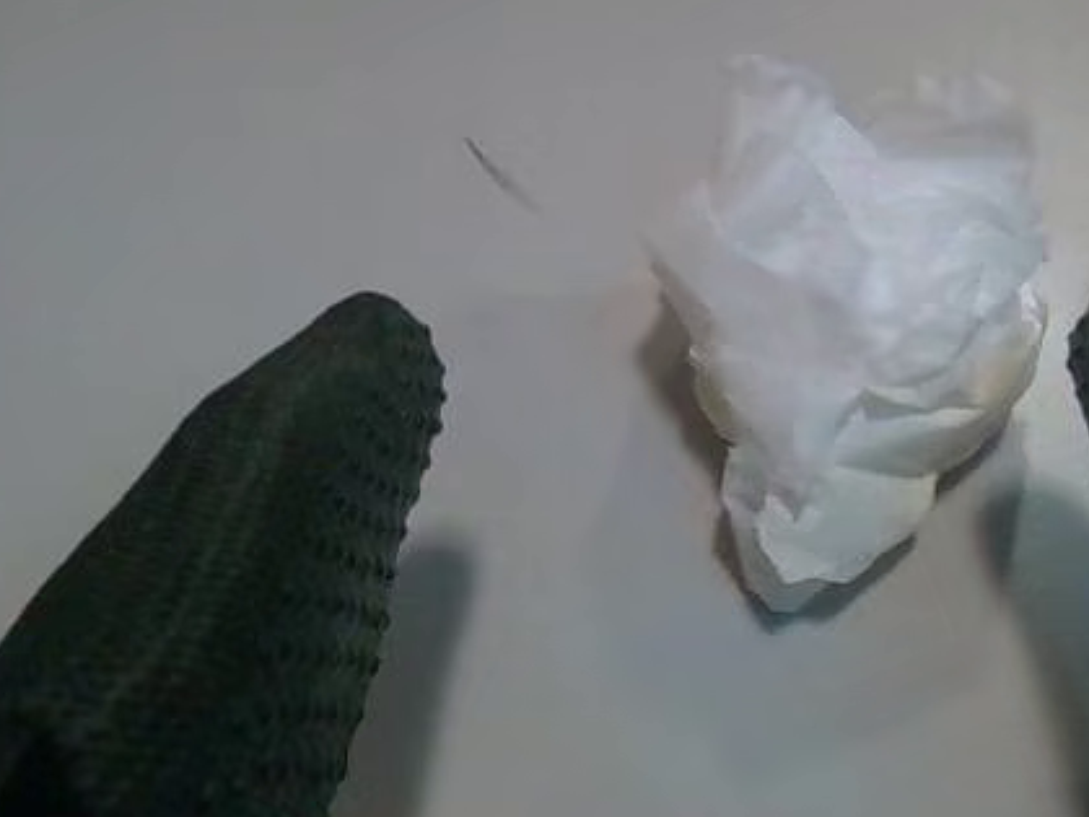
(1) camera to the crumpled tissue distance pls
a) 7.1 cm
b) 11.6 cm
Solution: b
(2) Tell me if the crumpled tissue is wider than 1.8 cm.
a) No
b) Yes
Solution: b
